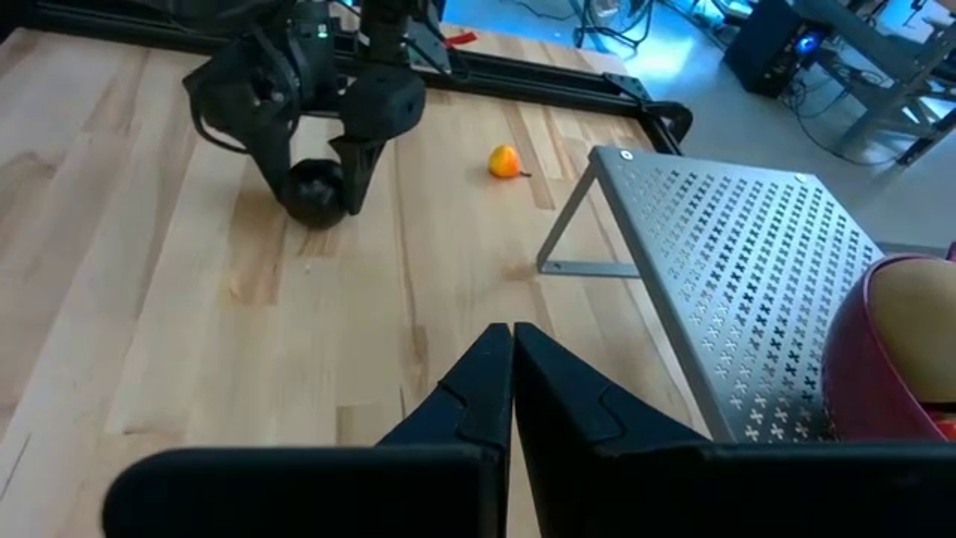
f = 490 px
The true width of the black ball is 4.9 cm.
From the viewpoint of this photo, the small orange fruit is 51.1 cm away.
The black ball near (314, 192) and the small orange fruit near (502, 162) sit about 20.5 cm from each other.
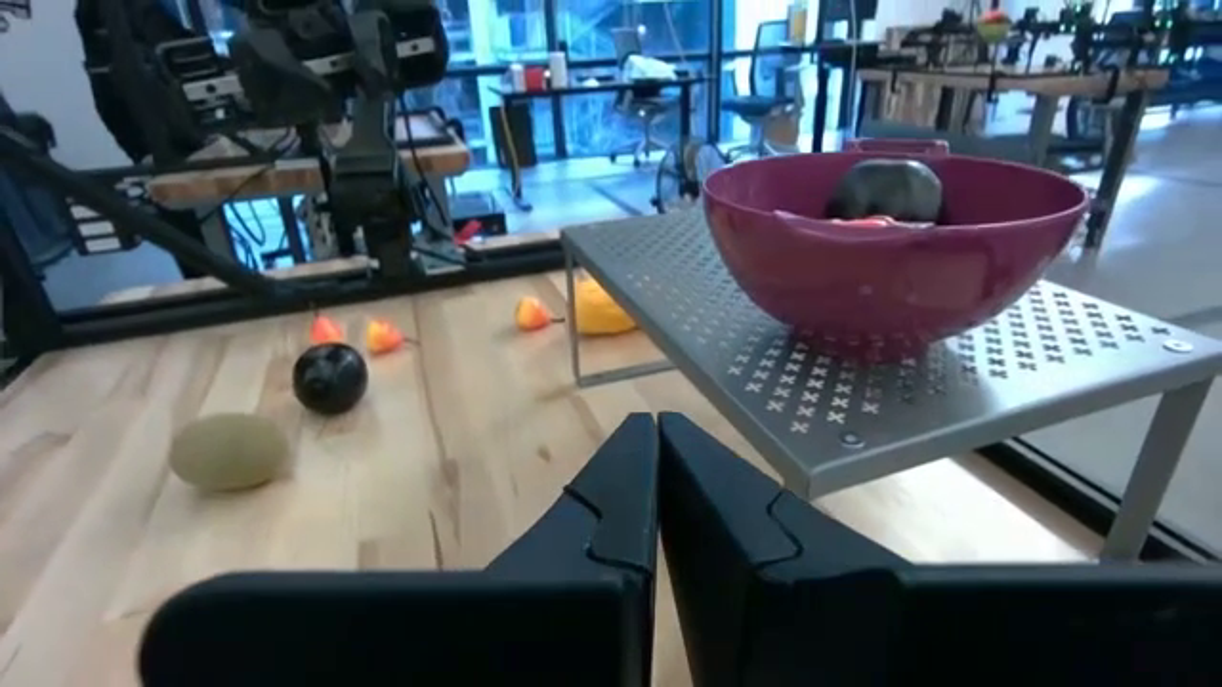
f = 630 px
The true width of the dark round fruit near (329, 371) is 5.6 cm.
From the viewpoint of this photo, the dark round fruit near (329, 371) is 49.3 cm away.
The purple perforated bowl near (881, 289) and the dark round fruit near (329, 371) sit about 42.3 cm from each other.
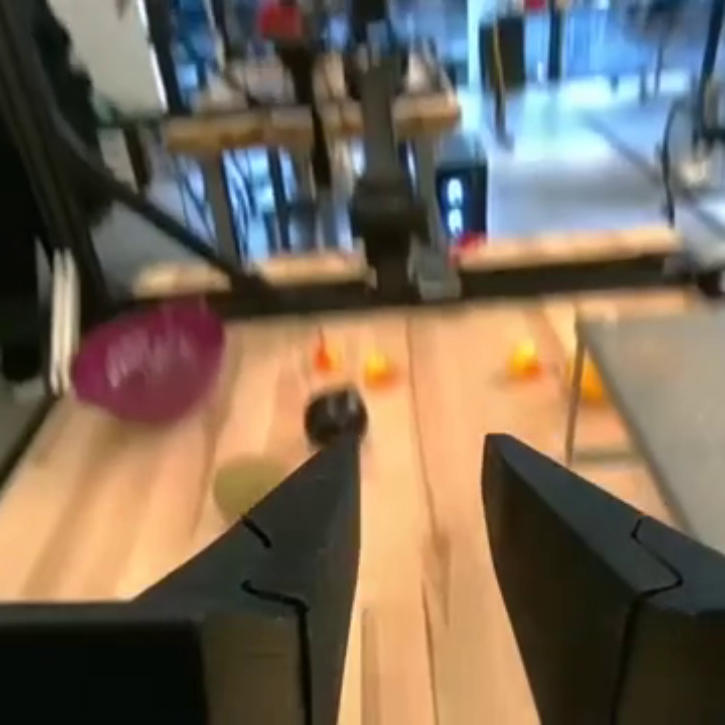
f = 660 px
The true width of the purple perforated bowl is 14.0 cm.
From the viewpoint of this photo, the purple perforated bowl is 66.9 cm away.
